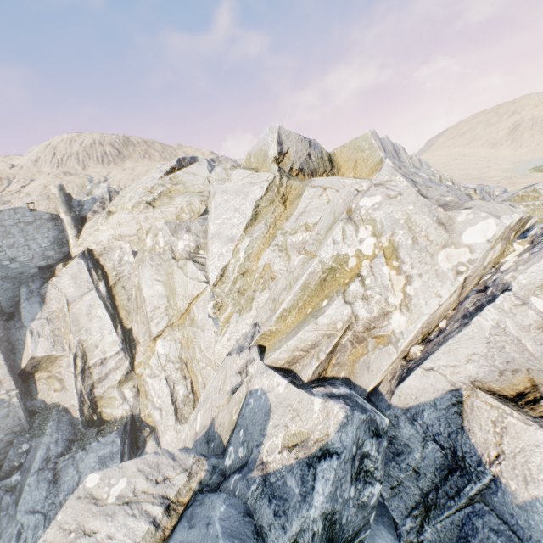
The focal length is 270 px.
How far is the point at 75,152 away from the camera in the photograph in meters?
76.7

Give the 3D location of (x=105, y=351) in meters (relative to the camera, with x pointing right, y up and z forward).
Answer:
(-12.07, -5.83, 19.75)

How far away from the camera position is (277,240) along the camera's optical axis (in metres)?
14.4

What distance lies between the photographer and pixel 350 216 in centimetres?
917

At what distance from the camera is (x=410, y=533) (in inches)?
205

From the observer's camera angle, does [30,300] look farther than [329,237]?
Yes

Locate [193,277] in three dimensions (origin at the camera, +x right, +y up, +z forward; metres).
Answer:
(-4.65, -0.33, 16.08)

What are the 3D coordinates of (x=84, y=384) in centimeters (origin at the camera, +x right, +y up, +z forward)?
(-1336, -809, 1939)

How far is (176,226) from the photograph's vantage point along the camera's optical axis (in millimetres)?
18641

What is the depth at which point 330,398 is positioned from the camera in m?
6.11

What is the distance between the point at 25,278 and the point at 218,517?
25.5 meters

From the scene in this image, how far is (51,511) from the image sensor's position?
15828mm

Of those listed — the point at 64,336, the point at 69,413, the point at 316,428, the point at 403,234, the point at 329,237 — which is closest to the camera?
the point at 316,428

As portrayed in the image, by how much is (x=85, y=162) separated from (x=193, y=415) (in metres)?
87.5

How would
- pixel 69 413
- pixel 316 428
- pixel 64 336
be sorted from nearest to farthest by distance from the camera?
pixel 316 428 < pixel 69 413 < pixel 64 336

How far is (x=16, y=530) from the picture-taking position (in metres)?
15.1

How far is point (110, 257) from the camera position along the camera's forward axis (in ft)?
73.3

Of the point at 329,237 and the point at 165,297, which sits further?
the point at 165,297

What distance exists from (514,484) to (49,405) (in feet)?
85.1

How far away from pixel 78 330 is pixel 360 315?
21.7 m

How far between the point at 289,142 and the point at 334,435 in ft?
53.7

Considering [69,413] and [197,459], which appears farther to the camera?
[69,413]

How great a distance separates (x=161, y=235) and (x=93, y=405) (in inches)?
510
